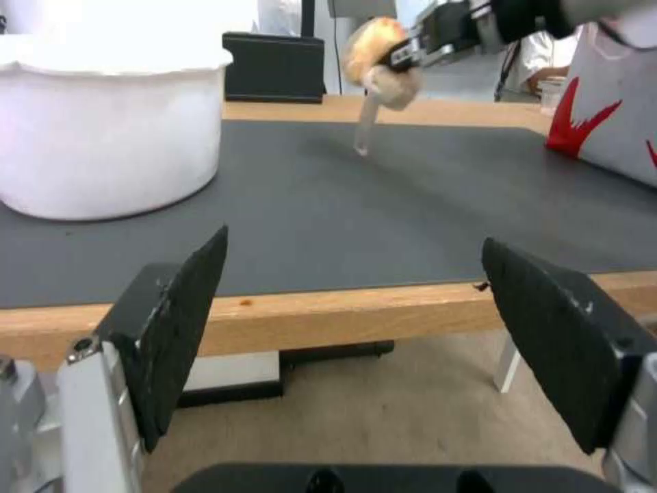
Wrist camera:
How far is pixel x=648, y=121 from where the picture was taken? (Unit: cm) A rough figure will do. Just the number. 39
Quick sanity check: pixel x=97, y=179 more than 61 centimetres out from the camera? no
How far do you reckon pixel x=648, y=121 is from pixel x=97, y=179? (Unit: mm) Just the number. 590
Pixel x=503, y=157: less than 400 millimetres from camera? no
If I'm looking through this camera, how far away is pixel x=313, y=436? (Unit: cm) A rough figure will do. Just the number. 107
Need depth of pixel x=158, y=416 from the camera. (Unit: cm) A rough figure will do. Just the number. 8
